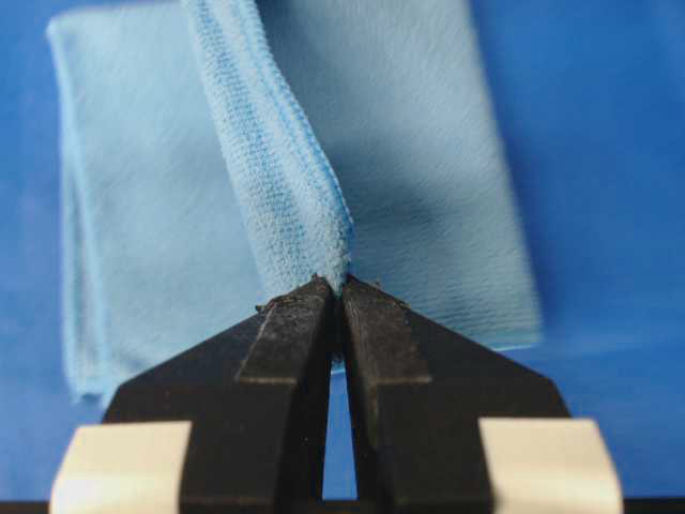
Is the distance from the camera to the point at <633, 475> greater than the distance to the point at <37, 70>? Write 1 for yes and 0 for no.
0
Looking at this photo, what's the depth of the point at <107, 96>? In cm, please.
Relative to the camera, the point at <107, 96> sits at a depth of 26.2 centimeters.
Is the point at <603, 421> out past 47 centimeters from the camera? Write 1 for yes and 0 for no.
0
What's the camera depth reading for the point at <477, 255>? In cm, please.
The estimated depth of the point at <477, 255> from the camera is 24.9 centimeters.
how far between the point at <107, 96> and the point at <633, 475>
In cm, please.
A straight line from the point at <107, 96> to the point at <633, 475> would be 23.4 centimeters long.
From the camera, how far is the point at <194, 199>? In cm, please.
From the look of it, the point at <194, 199> is 25.4 centimeters from the camera.
